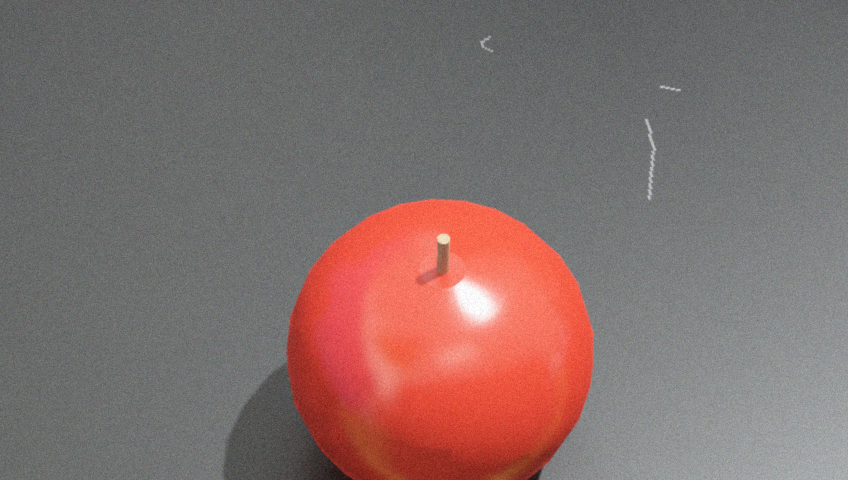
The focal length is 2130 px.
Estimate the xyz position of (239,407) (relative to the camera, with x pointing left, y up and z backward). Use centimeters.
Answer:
(4.1, -3.7, -47.1)

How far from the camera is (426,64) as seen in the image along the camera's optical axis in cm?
53.2

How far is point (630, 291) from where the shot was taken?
491 millimetres

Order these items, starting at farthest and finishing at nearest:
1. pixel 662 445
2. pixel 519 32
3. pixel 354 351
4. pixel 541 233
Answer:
pixel 519 32 > pixel 541 233 > pixel 662 445 > pixel 354 351

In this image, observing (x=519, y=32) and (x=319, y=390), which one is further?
(x=519, y=32)

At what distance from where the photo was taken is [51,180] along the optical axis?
50.8cm

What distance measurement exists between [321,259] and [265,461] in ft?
0.170

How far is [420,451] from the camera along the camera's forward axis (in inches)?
16.49

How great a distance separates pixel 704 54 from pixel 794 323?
83 mm

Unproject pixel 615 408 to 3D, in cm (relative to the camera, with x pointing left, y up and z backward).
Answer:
(-4.2, -3.7, -47.2)

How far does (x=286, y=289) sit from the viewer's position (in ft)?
1.608

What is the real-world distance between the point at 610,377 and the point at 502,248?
6.3 cm

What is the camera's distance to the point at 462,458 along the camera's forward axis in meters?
0.420

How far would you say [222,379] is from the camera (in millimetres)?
475

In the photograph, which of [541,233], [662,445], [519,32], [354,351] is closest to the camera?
[354,351]

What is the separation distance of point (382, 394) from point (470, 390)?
0.68 inches

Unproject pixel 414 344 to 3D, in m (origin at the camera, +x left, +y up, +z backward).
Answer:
(0.002, -0.020, -0.415)

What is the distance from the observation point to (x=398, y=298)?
418mm

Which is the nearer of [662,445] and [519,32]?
[662,445]

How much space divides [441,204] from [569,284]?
0.031 metres

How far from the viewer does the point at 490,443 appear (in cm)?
41.9
